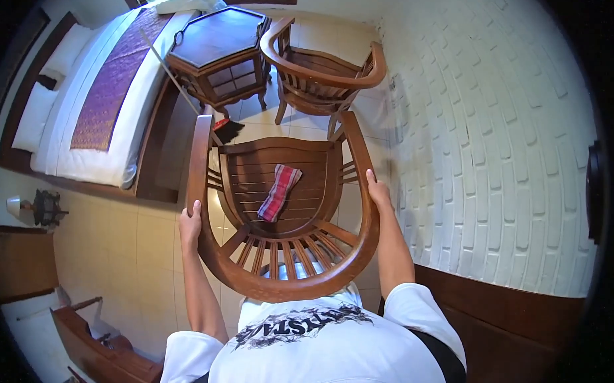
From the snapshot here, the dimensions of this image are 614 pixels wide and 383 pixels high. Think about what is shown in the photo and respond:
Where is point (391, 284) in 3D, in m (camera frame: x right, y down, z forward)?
(0.190, 0.202, 0.387)

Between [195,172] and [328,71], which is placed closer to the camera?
[195,172]

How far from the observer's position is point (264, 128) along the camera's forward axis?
1.388 meters

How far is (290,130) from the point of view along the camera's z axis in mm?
1390

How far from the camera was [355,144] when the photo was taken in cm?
67.0

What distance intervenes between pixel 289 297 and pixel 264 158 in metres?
0.620

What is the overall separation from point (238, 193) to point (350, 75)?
0.908 m

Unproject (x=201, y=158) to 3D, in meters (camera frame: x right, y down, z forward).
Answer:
(-0.328, -0.105, 0.568)

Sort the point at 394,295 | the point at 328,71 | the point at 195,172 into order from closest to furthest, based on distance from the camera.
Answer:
the point at 394,295 < the point at 195,172 < the point at 328,71

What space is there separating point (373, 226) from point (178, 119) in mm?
1233

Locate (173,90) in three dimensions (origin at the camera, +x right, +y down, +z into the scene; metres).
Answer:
(-0.796, -0.625, 0.924)

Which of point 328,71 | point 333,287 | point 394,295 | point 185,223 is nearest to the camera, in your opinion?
point 394,295

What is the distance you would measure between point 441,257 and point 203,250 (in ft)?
3.459

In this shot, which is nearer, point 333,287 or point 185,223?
point 185,223

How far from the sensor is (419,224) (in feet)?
3.523

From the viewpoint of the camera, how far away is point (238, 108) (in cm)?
139.7

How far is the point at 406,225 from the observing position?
1.197 meters

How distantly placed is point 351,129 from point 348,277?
1.608ft

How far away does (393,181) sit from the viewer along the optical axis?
1.408m

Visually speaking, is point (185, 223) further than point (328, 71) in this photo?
No

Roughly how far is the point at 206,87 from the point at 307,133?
75.2 centimetres

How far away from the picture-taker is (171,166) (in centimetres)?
108.5

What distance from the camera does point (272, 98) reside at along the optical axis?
1.404 m
